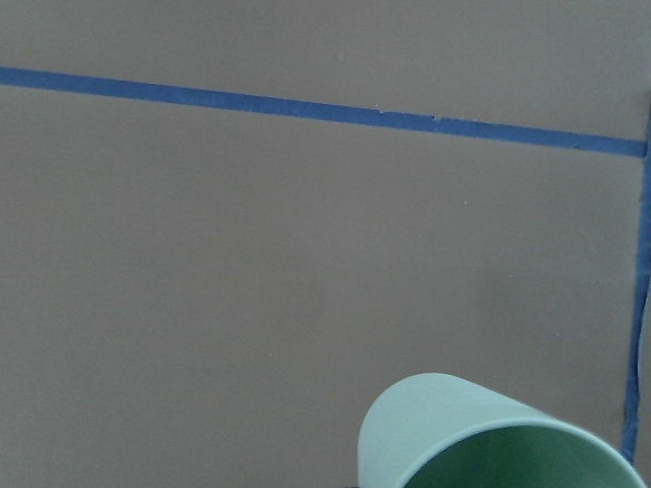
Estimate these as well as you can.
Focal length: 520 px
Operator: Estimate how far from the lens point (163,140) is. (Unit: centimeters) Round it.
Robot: 28
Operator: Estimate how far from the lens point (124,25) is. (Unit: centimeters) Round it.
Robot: 28
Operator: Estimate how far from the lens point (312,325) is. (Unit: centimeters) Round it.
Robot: 29
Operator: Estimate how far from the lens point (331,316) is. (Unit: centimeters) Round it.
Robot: 29
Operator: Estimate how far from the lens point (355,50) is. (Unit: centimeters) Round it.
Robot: 29
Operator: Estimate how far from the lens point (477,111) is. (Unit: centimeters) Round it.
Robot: 29
